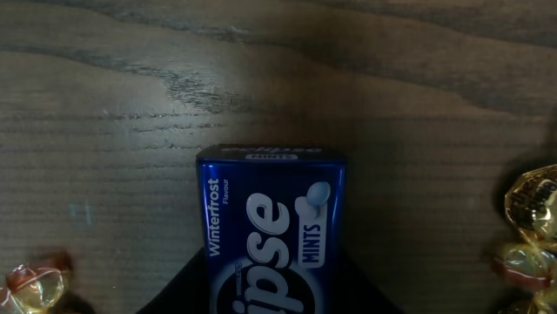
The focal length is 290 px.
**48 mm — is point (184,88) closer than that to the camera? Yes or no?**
No

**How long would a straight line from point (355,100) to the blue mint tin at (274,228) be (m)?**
About 0.05 m.

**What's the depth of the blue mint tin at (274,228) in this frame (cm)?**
I'd say 7 cm.

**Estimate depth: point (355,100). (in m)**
I'd estimate 0.09 m.

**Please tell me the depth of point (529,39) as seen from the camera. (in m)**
About 0.09 m from the camera.

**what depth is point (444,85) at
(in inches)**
I'd estimate 4 in.

